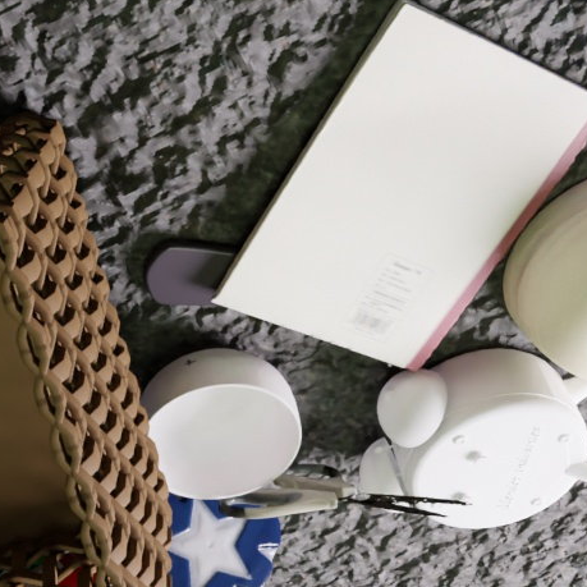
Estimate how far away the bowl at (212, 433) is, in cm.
74.5
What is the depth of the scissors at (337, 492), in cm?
74.8
